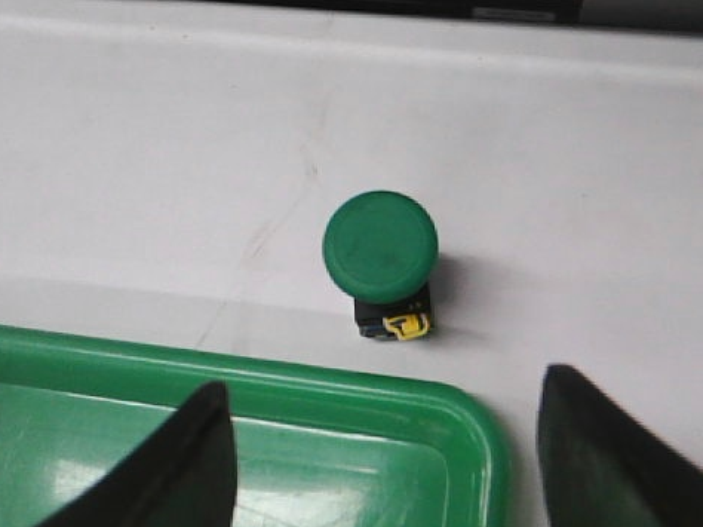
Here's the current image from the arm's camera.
Question: I'd like the distance from the camera to point (257, 422).
Answer: About 299 mm

Question: I'd like the distance from the camera to point (83, 472).
Answer: About 303 mm

Question: I'd like the distance from the camera to point (149, 61).
Answer: About 362 mm

Question: I'd like the distance from the camera to point (233, 477).
Answer: About 112 mm

